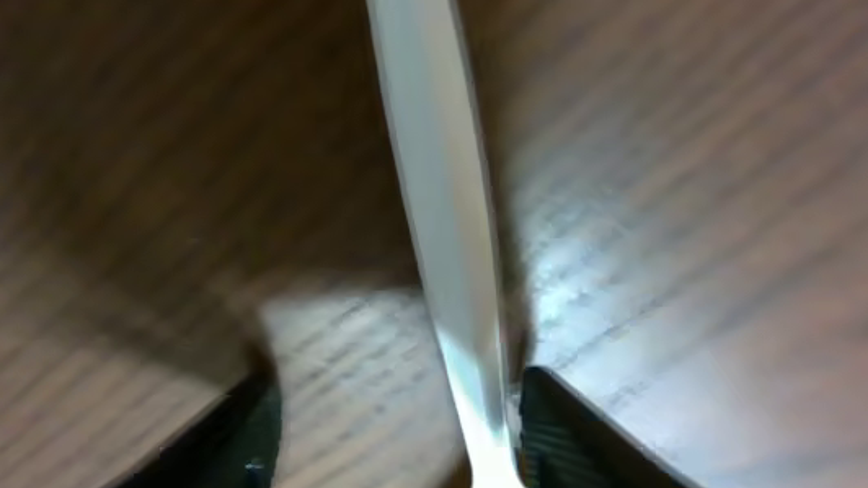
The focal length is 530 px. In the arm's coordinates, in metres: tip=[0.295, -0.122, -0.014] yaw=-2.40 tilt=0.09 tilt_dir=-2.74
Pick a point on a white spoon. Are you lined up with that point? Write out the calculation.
White spoon: at (428, 170)
Spot straight below the gripper: (387, 401)
Offset right in the picture ≈ 0.006 m
Offset up in the picture ≈ 0.046 m
Picture right, in the arm's axes = (cos(yaw), sin(yaw)) = (cos(-2.40), sin(-2.40)) = (-0.737, -0.675)
Picture up, in the arm's axes = (-sin(yaw), cos(yaw)) = (0.675, -0.737)
Move = offset right · picture right + offset up · picture up = 0.006 · (-0.737, -0.675) + 0.046 · (0.675, -0.737) = (0.027, -0.038) m
Target = tip + move = (0.295, -0.122) + (0.027, -0.038) = (0.322, -0.160) m
Distance to move = √(0.027² + (-0.038)²) = 0.047 m
Lined up (within 0.02 m)? 0.047 ≥ 0.02, so no
